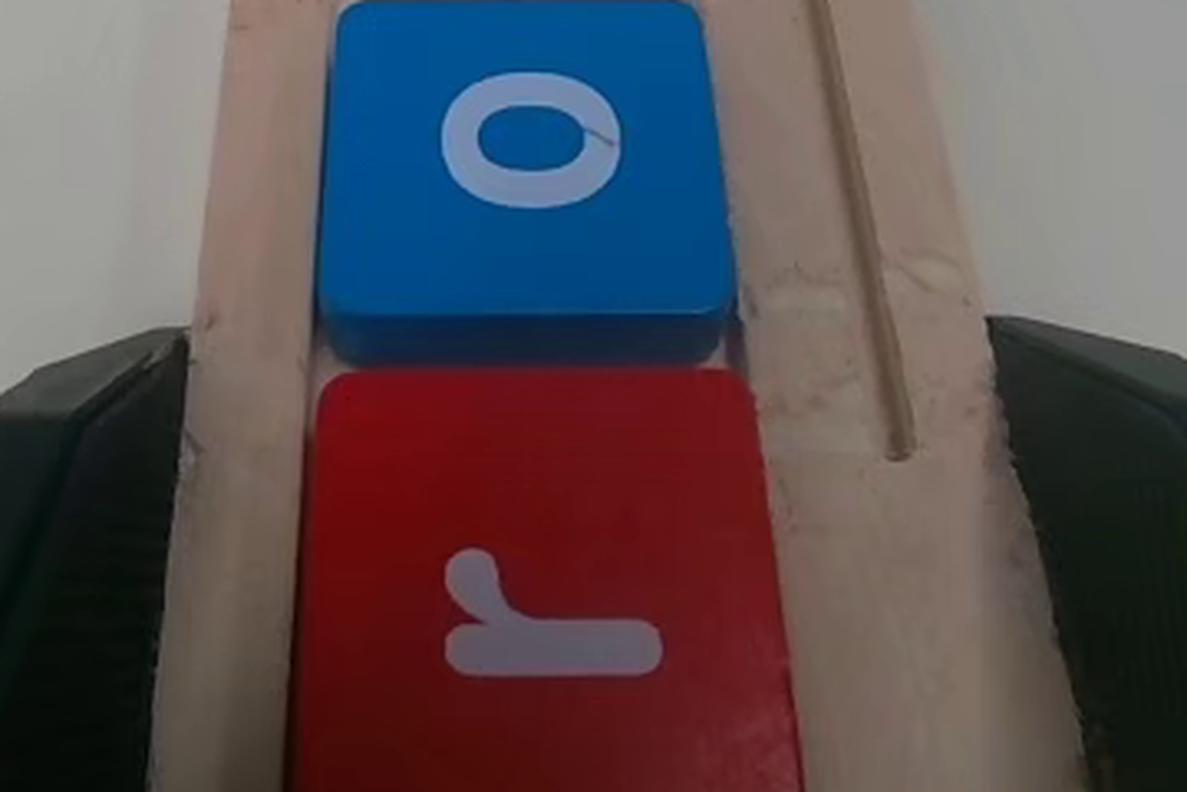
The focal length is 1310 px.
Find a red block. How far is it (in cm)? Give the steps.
Position in the image: (542, 655)
Endpoints: (301, 612), (779, 612)
Size in the image = 779 - 301 = 478 px
True size ≈ 3.1 cm
Distance = focal length * true size / size in the image = 1310 * 3.1 / 478 = 8.5 cm
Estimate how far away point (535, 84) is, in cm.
10.8
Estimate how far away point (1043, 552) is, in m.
0.091
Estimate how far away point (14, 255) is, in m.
0.108
